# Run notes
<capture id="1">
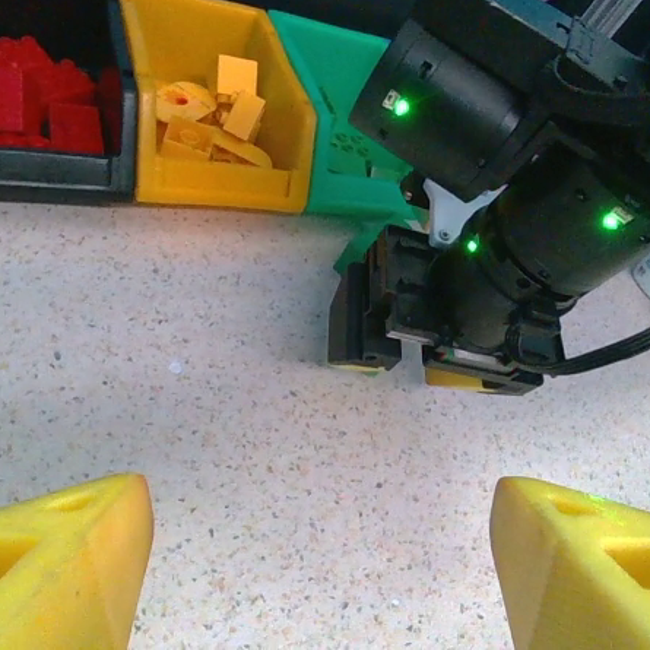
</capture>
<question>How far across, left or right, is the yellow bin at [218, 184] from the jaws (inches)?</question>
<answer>2.8 inches left</answer>
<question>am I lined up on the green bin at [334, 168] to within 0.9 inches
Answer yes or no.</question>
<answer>no</answer>
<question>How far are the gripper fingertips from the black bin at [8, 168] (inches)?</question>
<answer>approx. 12.1 inches</answer>
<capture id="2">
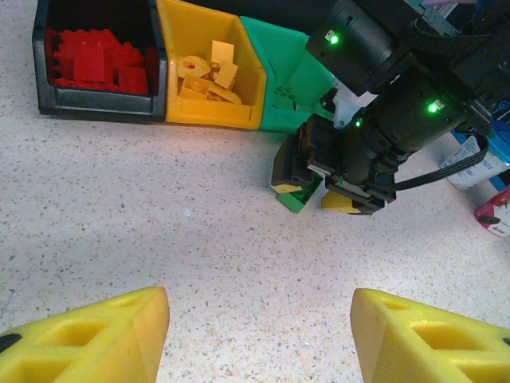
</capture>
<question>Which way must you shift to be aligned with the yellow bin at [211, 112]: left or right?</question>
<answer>left</answer>
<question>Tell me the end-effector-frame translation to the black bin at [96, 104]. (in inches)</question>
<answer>6.7 inches left, then 0.3 inches up, then 9.9 inches forward</answer>
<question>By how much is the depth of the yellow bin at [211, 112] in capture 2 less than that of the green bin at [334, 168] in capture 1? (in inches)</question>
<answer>2.9 inches</answer>
